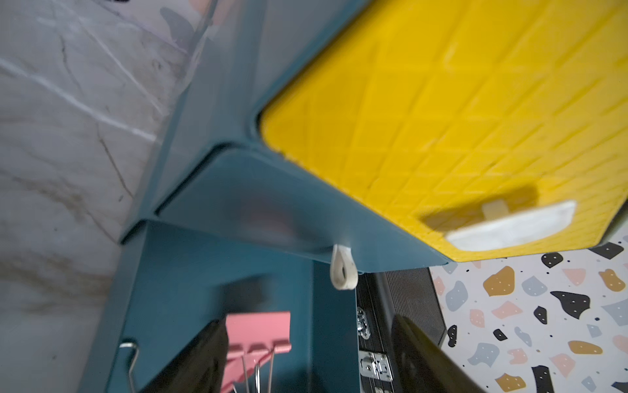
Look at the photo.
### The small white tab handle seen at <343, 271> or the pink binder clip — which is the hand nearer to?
The small white tab handle

